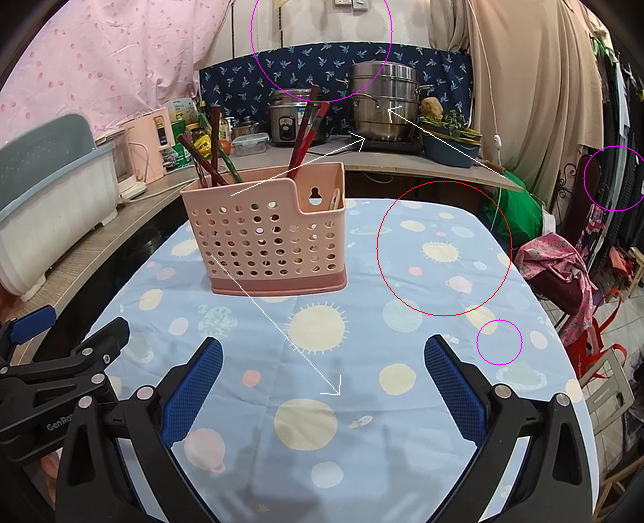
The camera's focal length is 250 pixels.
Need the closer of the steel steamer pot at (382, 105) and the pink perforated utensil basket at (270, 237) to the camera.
the pink perforated utensil basket
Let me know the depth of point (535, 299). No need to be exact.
27 centimeters
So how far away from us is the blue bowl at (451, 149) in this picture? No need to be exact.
70 centimeters
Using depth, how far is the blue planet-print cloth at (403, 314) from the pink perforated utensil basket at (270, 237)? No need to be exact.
17 centimeters
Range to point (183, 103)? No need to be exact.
92 centimeters
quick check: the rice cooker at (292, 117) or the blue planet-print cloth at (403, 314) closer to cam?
the blue planet-print cloth
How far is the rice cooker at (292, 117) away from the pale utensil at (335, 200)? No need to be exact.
78 centimeters
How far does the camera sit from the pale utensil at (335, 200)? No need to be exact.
29 centimeters
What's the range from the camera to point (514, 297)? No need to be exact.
28 centimeters
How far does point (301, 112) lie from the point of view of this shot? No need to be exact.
85 centimeters
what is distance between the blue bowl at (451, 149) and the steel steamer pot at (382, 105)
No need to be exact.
29 centimeters
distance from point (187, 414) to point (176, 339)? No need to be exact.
22 centimeters
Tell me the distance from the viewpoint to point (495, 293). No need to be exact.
29 centimeters
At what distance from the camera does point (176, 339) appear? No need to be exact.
25 centimeters
